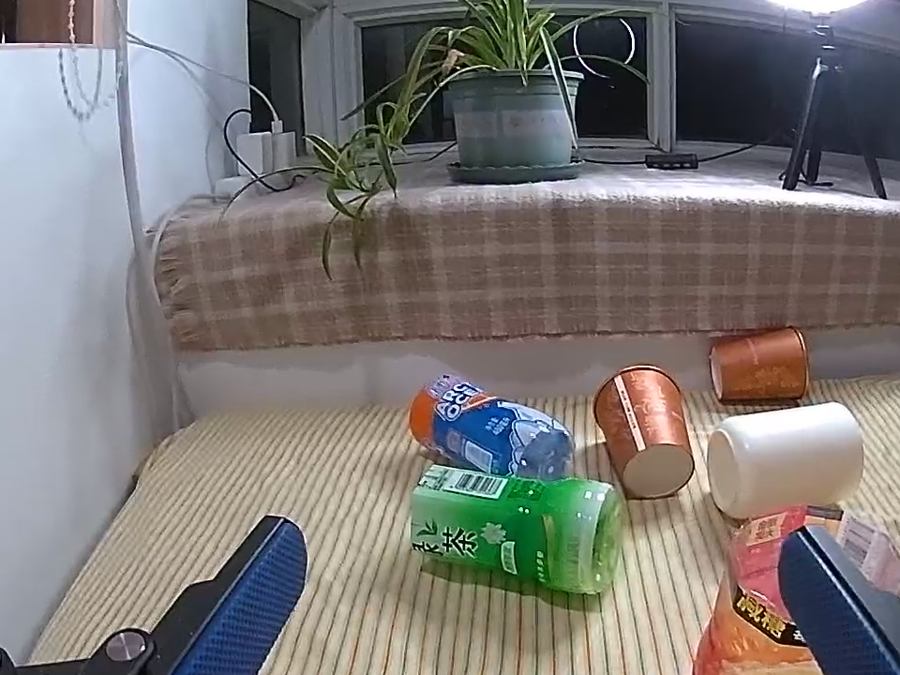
Input: Quick check: width of the green tea bottle at (557, 533)? A rough figure will do.
Output: 55 mm.
Input: Out of the green tea bottle at (557, 533) and the striped cloth at (592, 254), which one is the farther away?
Output: The striped cloth.
